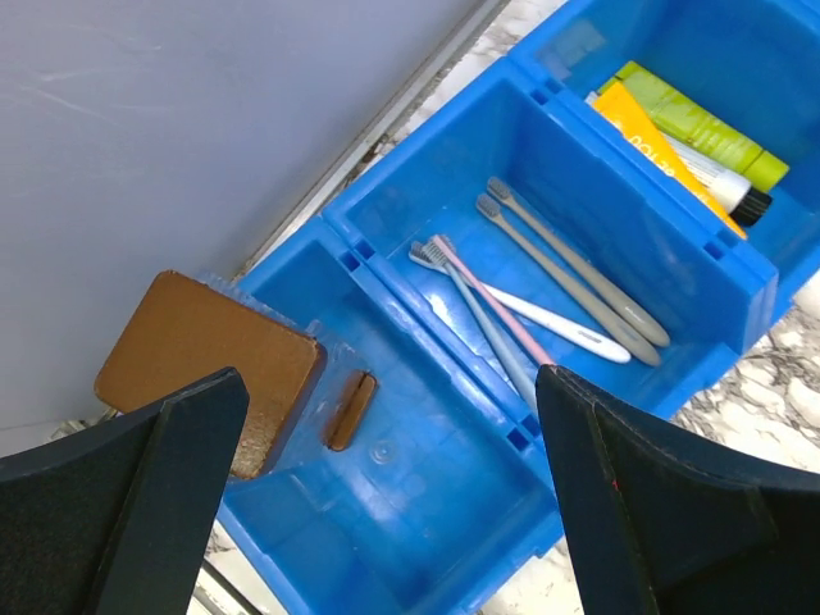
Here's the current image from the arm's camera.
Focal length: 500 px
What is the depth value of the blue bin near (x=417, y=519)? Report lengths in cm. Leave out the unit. 36.0
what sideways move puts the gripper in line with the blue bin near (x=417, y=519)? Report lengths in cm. right by 0.9
